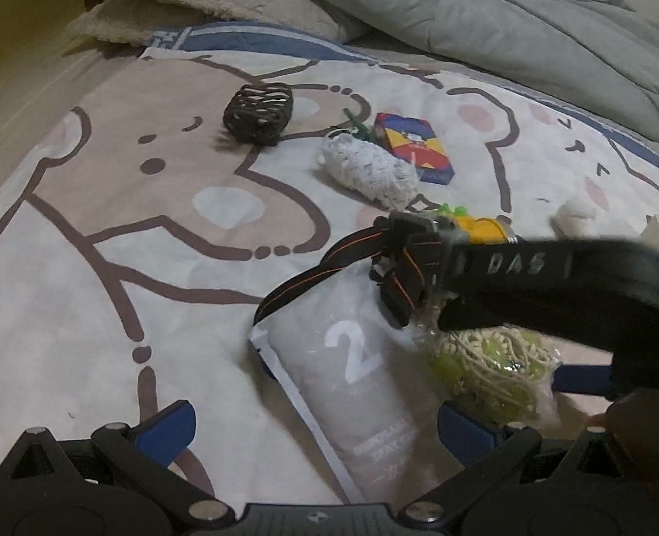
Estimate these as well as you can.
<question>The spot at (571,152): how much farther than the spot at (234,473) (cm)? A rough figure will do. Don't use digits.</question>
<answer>Twenty centimetres.</answer>
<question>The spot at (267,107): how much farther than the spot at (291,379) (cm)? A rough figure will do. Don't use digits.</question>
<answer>Fifteen centimetres.</answer>
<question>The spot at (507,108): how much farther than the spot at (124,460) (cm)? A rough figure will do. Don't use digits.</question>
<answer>Thirty-two centimetres.</answer>
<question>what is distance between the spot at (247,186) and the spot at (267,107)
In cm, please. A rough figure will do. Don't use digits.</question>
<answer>Nine centimetres.</answer>
